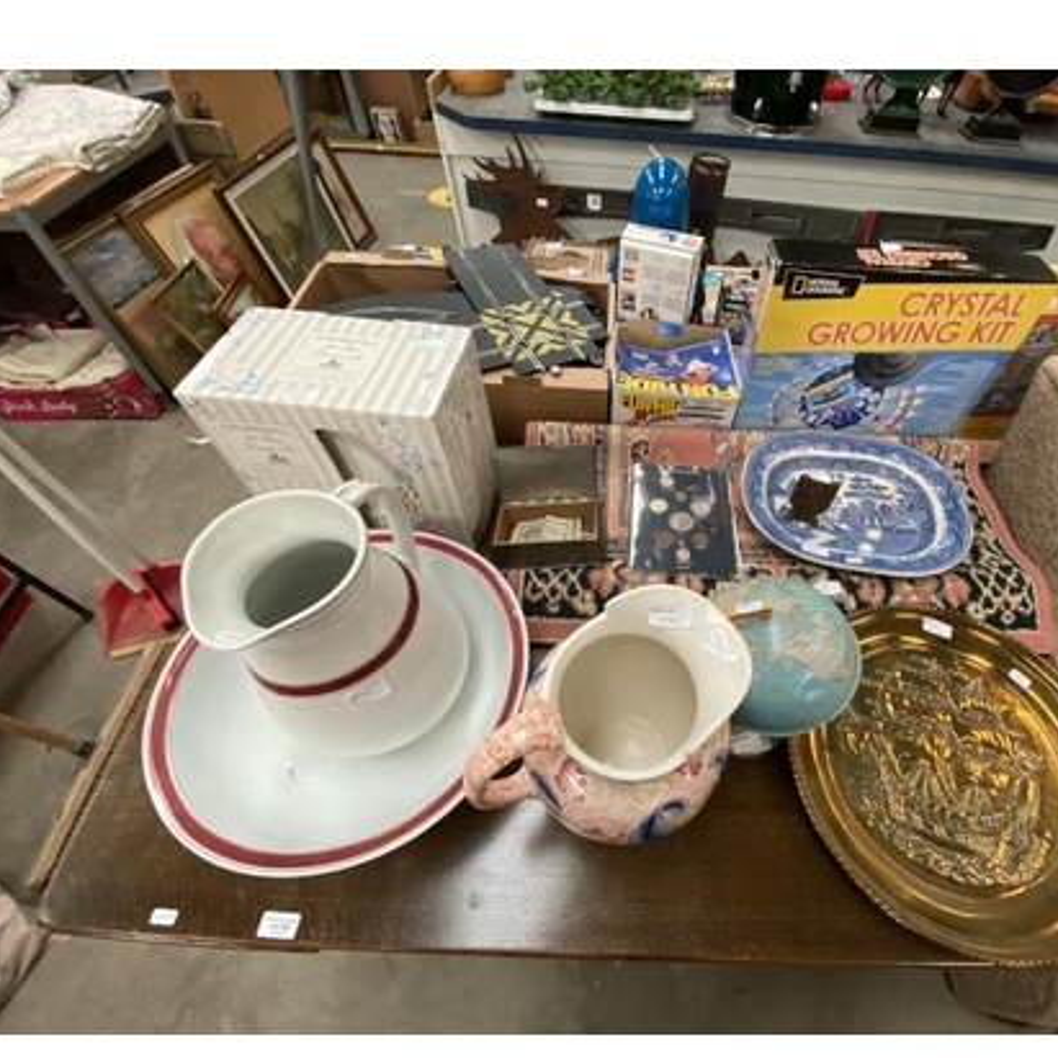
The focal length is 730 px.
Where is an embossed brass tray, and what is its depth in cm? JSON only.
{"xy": [971, 791], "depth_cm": 84.7}
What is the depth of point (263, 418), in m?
0.882
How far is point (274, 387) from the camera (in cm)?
87.7
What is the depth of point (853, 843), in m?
0.793
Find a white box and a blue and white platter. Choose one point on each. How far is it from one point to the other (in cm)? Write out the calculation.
White box: at (351, 410), depth: about 85.1 cm
Blue and white platter: at (861, 505), depth: about 110.6 cm
Gap across the image: about 67.7 cm
Depth gap = 110.6 - 85.1 = 25.5 cm
Straight-line distance = sqrt(gap across the image^2 + depth gap^2) = sqrt(67.7^2 + 25.5^2) = 72.3 cm
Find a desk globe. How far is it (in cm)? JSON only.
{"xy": [791, 655], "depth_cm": 73.8}
